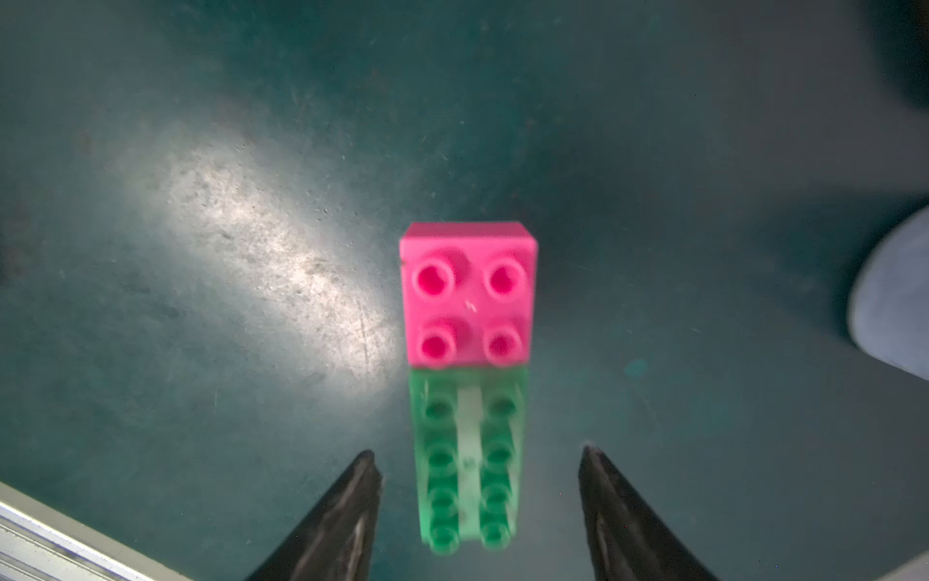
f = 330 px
I'm about to grab the green brick at (469,402). How wide is it in cm?

3.1 cm

